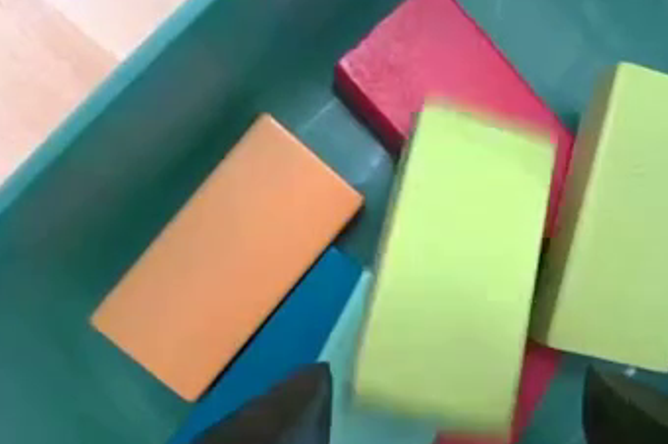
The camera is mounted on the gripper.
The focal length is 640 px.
Q: Tell me if the orange block at (x=203, y=287) is wider than 1 cm. (Y/N)
A: Y
Q: Next: overall length of the orange block at (x=203, y=287).
A: 5.9 cm
Q: please estimate depth for the orange block at (x=203, y=287)
A: 13.8 cm
